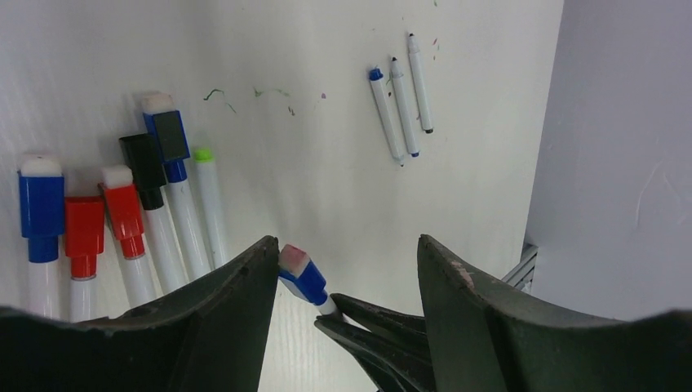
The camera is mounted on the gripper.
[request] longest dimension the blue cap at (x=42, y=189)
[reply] 34 mm
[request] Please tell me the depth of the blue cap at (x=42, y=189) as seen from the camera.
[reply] 130 mm
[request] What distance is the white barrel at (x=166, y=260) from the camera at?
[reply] 177 mm
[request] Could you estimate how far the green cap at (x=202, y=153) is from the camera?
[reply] 174 mm
